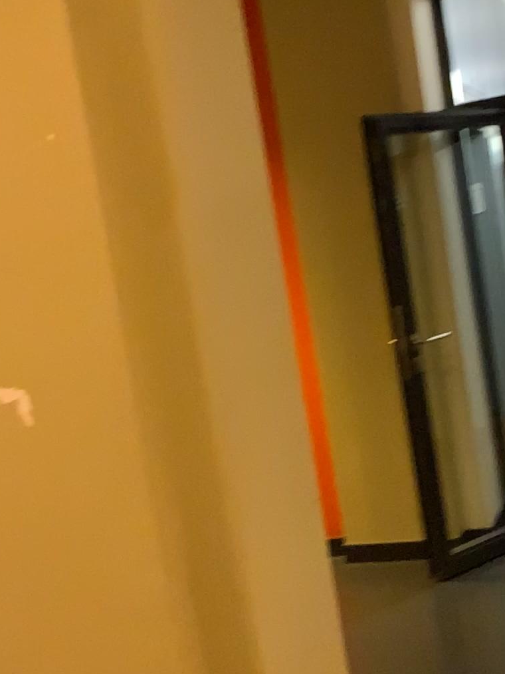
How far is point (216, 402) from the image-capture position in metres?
2.46

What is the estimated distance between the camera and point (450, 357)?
4729 mm

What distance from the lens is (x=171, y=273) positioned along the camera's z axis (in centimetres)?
243

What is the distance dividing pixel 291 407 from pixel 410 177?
6.85ft

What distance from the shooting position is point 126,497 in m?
2.40

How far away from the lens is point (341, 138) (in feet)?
15.7

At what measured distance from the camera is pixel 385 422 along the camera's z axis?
16.0 feet

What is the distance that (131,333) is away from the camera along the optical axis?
7.92 ft

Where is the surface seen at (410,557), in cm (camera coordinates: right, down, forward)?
(73, 102, 487)

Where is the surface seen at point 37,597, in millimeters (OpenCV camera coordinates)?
(-505, 612, 2549)

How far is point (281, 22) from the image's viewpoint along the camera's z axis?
4792 millimetres

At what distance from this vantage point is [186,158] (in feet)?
8.03

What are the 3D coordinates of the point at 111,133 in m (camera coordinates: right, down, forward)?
(-0.31, -0.45, 2.39)

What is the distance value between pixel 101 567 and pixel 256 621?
38 cm
